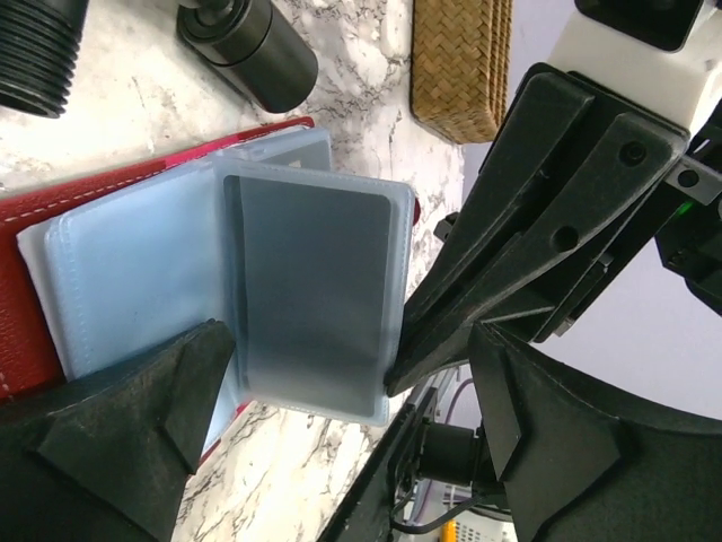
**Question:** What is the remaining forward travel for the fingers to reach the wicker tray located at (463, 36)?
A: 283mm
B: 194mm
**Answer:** A

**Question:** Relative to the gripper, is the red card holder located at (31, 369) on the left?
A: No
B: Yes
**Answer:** B

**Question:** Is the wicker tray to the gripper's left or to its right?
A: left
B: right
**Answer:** B

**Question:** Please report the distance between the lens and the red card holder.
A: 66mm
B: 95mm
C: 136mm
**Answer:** B

